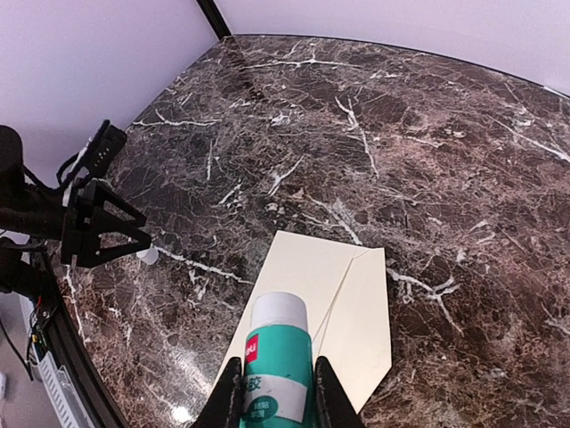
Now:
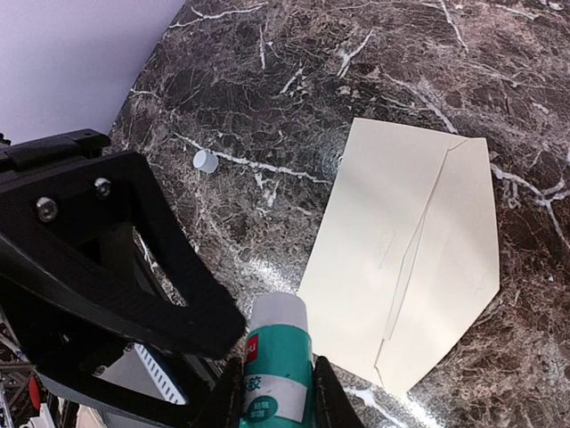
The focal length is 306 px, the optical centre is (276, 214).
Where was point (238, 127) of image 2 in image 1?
[179, 228]
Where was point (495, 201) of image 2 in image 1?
[390, 299]
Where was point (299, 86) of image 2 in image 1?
[236, 199]
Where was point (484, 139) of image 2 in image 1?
[382, 249]
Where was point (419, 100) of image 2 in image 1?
[332, 218]
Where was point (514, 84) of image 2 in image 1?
[414, 203]
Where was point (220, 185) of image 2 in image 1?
[157, 276]
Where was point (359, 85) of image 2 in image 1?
[285, 203]
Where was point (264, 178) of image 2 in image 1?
[196, 275]
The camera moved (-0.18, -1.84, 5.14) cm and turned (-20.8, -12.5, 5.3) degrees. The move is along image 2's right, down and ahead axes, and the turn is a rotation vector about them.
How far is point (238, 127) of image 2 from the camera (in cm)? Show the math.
Same point in image 1: (179, 228)
Lens distortion: small
Without the rotation = (179, 228) rotated by (20.8, 12.5, -5.3) degrees = (243, 121)
Parallax in y = 121 - 127 = -6 px, too small to triangulate
Estimated depth ~ 36.2 cm
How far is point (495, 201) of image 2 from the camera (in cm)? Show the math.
Same point in image 1: (390, 299)
Lens distortion: too large to triangulate
Estimated depth ~ 19.6 cm
